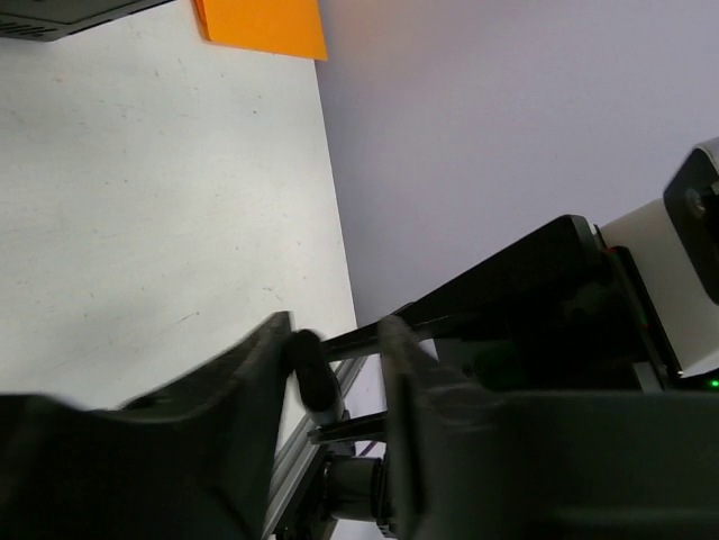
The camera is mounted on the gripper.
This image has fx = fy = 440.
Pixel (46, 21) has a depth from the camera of 18 centimetres.
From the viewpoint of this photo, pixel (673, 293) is 14 centimetres away.
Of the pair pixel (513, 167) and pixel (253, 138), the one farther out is pixel (513, 167).
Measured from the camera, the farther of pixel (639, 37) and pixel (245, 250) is pixel (639, 37).
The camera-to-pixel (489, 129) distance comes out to 59 centimetres.
